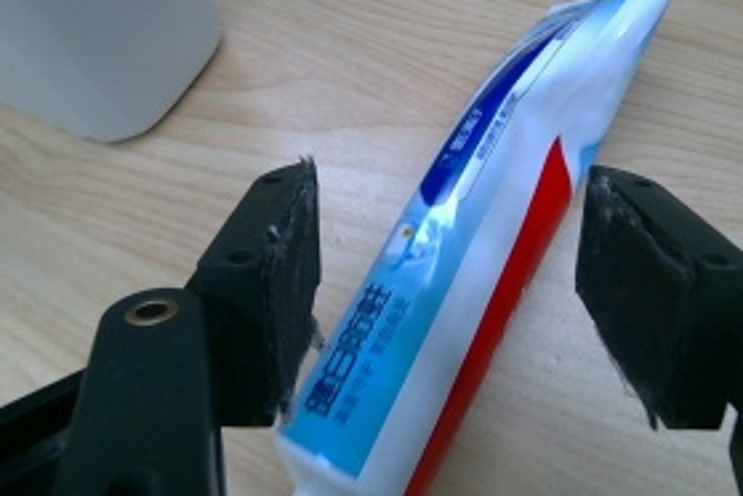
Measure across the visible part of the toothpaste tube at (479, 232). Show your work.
Actual size ≈ 3.9 cm
Opposite edges: (411, 198), (537, 262)
Size in pixels = √((537 - 411)² + (262 - 198)²) = 141 px
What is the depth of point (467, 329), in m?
0.14
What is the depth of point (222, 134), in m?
0.20
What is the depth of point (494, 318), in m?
0.14
